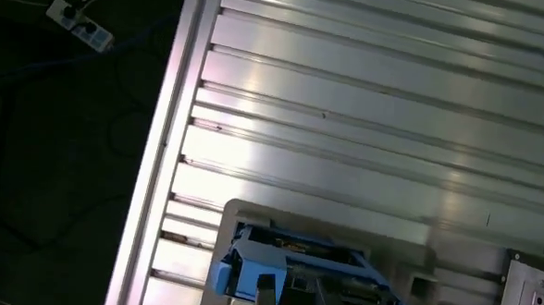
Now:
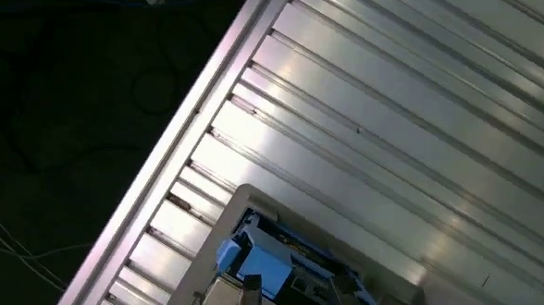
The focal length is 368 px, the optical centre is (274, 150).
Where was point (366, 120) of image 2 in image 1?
[329, 103]
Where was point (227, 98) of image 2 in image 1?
[188, 123]
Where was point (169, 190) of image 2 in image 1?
[161, 228]
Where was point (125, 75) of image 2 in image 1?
[97, 127]
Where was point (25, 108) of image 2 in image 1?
[9, 189]
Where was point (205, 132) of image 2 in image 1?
[178, 162]
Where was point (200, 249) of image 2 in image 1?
[207, 275]
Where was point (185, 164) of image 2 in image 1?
[168, 199]
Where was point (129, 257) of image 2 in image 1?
[142, 303]
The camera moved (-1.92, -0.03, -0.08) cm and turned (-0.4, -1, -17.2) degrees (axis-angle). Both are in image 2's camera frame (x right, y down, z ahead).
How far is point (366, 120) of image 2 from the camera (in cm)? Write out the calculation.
Same point in image 1: (329, 103)
Lens distortion: small
Corrected for the turn = (329, 103) rotated by (0.4, 1, 17.2) degrees = (347, 120)
Parallax in x = 347 - 366 = -19 px
Pixels from centre = 347 - 274 = 73 px
Depth = (focal length * move right - pixels from centre * move ahead) / parallax = (368 * (-1.92) - 73 * (-0.08)) / (-19) = (-706.56 - (-5.84)) / (-19) = -700.72 / (-19) = 36.9 cm
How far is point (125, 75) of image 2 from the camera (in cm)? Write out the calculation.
Same point in image 1: (97, 127)
Lens distortion: small
Corrected for the turn = (97, 127) rotated by (0.4, 1, 17.2) degrees = (120, 75)
Parallax in x = 120 - 125 = -5 px, too small to triangulate
Estimated depth: about 121.0 cm
